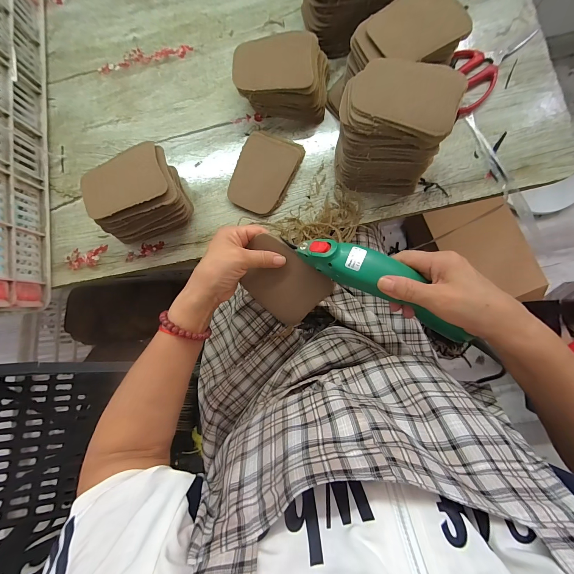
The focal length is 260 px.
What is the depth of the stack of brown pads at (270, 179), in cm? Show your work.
Opposite edges: (278, 137), (248, 211)
True span ≈ 12.7 cm
Span in the image = √((278 - 248)² + (211 - 137)²) = 80 px
Distance from the camera = focal length × true span / span in the image = 260 × 12.7 / 80 = 41.3 cm
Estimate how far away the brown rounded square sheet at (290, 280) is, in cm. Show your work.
Opposite edges: (248, 244), (320, 303)
True span ≈ 11.7 cm
Span in the image = √((320 - 248)² + (303 - 244)²) = 93 px
Distance from the camera = focal length × true span / span in the image = 260 × 11.7 / 93 = 32.7 cm
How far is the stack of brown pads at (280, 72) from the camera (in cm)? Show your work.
Opposite edges: (231, 75), (328, 75)
True span ≈ 14.9 cm
Span in the image = 328 - 231 = 97 px
Distance from the camera = focal length × true span / span in the image = 260 × 14.9 / 97 = 39.9 cm
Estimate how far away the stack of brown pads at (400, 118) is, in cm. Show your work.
Opposite edges: (400, 59), (400, 194)
True span ≈ 18.4 cm
Span in the image = 194 - 59 = 135 px
Distance from the camera = focal length × true span / span in the image = 260 × 18.4 / 135 = 35.4 cm
